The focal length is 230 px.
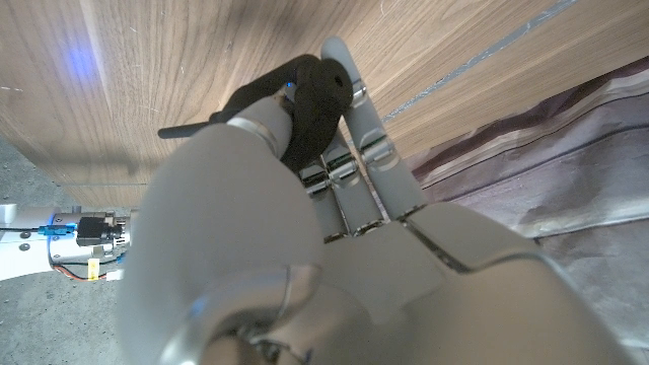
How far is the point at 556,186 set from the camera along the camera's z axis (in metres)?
0.400

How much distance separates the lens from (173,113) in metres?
0.280

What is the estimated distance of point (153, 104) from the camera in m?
0.261

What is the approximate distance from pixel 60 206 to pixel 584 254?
1097 millimetres

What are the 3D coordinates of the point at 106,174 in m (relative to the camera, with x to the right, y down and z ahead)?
(-0.399, -0.022, 0.426)

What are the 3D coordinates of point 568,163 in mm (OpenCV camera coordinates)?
(424, -38, 387)

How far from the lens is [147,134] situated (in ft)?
1.043

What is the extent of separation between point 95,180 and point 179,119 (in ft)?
1.009

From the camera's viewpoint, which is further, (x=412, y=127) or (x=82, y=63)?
(x=412, y=127)

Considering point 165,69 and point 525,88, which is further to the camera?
point 525,88

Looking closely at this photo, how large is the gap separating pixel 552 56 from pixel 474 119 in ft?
0.512

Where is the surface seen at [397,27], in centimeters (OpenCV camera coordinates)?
(7.2, -13.7, 21.2)

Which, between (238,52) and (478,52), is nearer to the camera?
(238,52)

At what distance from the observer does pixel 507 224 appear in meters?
0.458

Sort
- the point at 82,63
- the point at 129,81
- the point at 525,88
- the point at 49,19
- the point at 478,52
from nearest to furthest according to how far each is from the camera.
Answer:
the point at 49,19 < the point at 82,63 < the point at 129,81 < the point at 478,52 < the point at 525,88

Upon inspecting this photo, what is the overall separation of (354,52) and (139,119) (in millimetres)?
268

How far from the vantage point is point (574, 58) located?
1.004 ft

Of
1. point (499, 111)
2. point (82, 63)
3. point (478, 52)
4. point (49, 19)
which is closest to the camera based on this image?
point (49, 19)

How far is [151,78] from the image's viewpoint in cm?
22.4

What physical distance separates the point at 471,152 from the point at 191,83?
53.0 centimetres

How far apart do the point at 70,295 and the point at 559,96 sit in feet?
3.661

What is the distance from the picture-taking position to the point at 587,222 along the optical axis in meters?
0.355

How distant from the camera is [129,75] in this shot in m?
0.216
